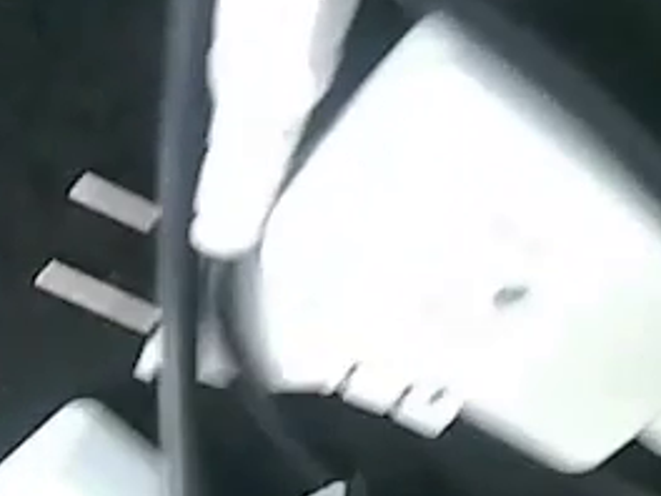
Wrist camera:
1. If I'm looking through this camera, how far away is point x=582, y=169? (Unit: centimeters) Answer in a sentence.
Point x=582, y=169 is at a depth of 11.7 cm.
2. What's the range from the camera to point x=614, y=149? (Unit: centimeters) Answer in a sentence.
Along the camera's viewing axis, point x=614, y=149 is 12.3 cm out.
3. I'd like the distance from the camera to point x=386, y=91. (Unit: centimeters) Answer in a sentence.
Point x=386, y=91 is at a depth of 11.9 cm.
